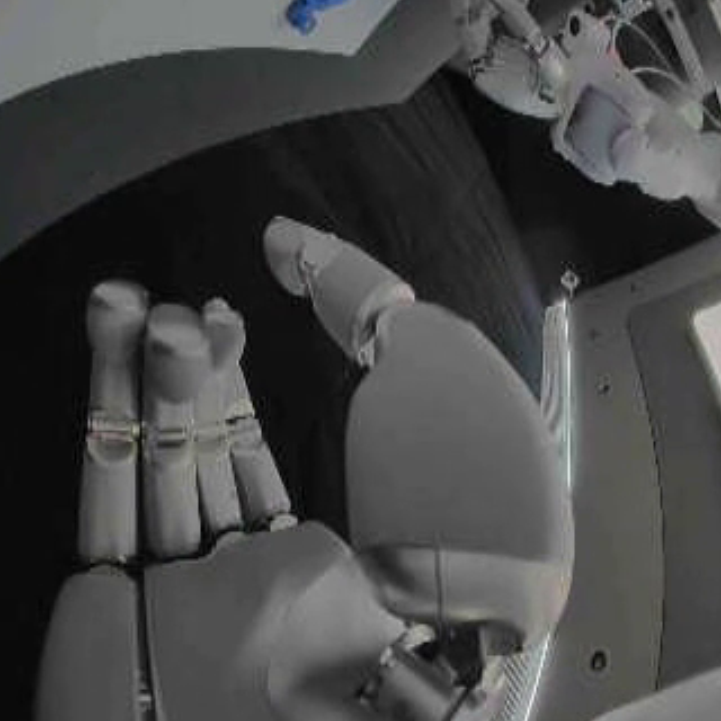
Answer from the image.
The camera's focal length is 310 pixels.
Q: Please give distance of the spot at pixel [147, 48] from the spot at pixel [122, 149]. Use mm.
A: It comes to 93 mm.
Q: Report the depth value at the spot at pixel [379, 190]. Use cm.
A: About 116.4 cm.
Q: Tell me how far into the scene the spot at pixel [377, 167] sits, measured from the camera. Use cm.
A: Depth: 118.1 cm.
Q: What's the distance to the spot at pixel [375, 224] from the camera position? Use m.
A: Its depth is about 1.100 m.
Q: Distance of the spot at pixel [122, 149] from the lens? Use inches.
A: I'd say 7.0 in.
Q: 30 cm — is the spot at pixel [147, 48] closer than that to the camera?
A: yes
